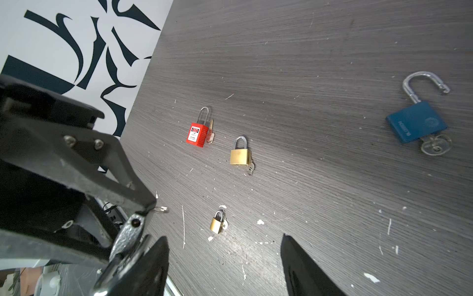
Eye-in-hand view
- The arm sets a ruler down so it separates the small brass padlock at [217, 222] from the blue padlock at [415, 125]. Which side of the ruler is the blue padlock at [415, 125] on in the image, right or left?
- Right
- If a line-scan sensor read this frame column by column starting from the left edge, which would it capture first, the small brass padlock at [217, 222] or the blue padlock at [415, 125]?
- The small brass padlock
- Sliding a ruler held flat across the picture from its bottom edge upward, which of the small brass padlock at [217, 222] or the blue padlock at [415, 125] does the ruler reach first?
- The small brass padlock
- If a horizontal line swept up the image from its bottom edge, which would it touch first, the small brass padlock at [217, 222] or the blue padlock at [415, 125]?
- The small brass padlock
